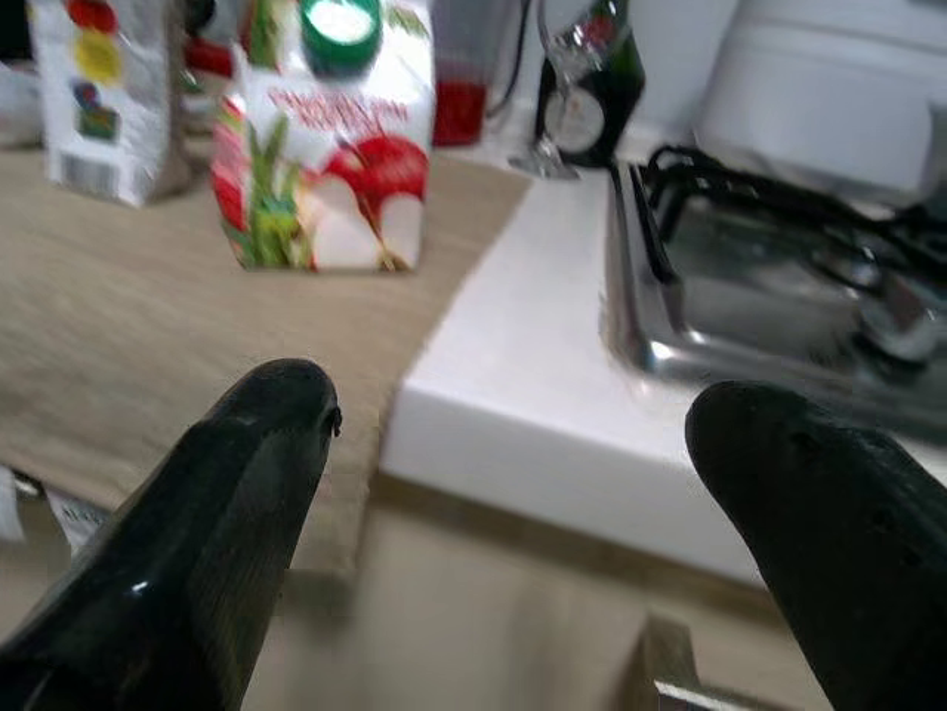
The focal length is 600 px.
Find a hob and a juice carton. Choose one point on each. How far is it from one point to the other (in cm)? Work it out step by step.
Hob: at (801, 252), depth ≈ 35.2 cm
Juice carton: at (335, 165), depth ≈ 21.2 cm
Offset in the image plane ≈ 24.4 cm
Depth offset = 35.2 - 21.2 = 14.0 cm
Distance = sqrt(offset in the image plane^2 + depth offset^2) = sqrt(24.4^2 + 14.0^2) = 28.1 cm
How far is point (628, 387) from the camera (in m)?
0.198
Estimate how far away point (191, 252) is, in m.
0.215
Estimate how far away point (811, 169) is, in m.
0.409
